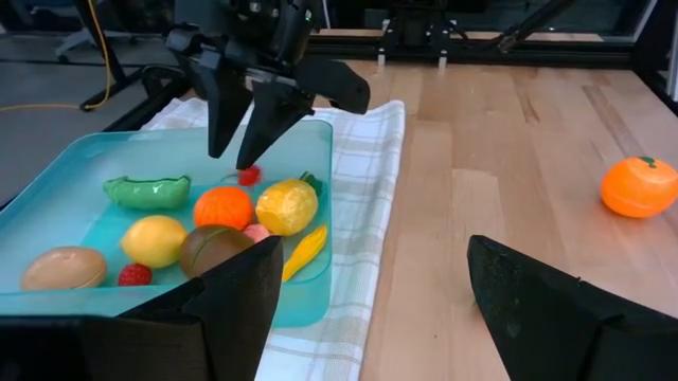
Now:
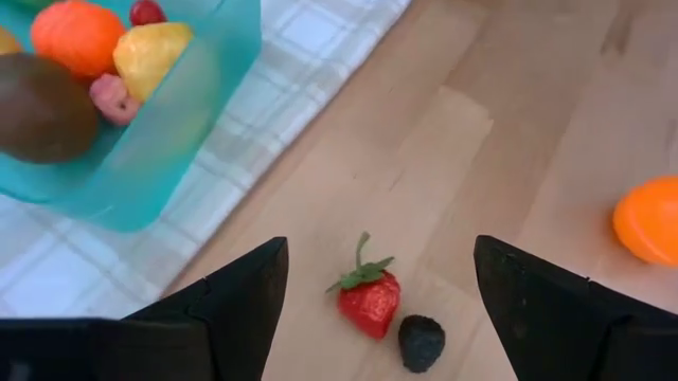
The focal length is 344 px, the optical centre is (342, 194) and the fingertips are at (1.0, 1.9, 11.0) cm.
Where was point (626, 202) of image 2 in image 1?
[604, 187]
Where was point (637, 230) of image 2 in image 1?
[621, 199]
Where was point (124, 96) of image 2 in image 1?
[268, 234]
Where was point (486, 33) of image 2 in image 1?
[457, 134]
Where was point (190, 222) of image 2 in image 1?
[355, 297]
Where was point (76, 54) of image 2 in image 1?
[232, 217]
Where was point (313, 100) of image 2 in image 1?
[385, 199]
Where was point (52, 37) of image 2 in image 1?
[217, 212]
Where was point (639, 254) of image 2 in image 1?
[632, 214]
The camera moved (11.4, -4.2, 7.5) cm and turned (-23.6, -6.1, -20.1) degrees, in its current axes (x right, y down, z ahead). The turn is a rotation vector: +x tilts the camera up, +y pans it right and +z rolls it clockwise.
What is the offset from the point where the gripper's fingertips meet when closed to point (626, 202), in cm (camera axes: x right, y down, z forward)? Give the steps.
Same point in image 1: (604, 187)
Lens distortion: small
Without the rotation = (604, 187) rotated by (23.6, 6.1, 20.1) degrees = (690, 147)
Shift in x = 690 − 626 = 64 px
Pixels from centre = 690 − 342 = 348 px
Depth = (focal length × move right − pixels from centre × move ahead) ÷ shift = (344 × 11.4 − 348 × 7.5) ÷ 64 = (3921.6 − 2610) ÷ 64 = 1311.6 ÷ 64 = 20.5 cm
Right of the camera ≈ 17.2 cm
Down from the camera ≈ 0.5 cm
From the fingertips = (right, down, depth) − fingertips = (17.2, 0.5, 20.5) − (1.0, 1.9, 11.0) = (16.2, -1.4, 9.5) cm
Between the fingers? no
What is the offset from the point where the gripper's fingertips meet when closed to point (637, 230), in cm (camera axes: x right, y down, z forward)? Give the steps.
Same point in image 1: (621, 199)
Lens distortion: small
Without the rotation = (621, 199) rotated by (23.6, 6.1, 20.1) degrees = (698, 166)
Shift in y = 166 − 230 = -64 px
Pixels from centre = 166 − 194 = -28 px
Depth = (focal length × move down − pixels from centre × move ahead) ÷ shift = (344 × (-4.2) − (-28) × 7.5) ÷ (-64) = (-1444.8 − (-210)) ÷ (-64) = -1234.8 ÷ (-64) = 19.3 cm
Right of the camera ≈ 16.8 cm
Down from the camera ≈ 2.0 cm
From the fingertips = (right, down, depth) − fingertips = (16.8, 2.0, 19.3) − (1.0, 1.9, 11.0) = (15.8, 0.1, 8.3) cm
Between the fingers? no
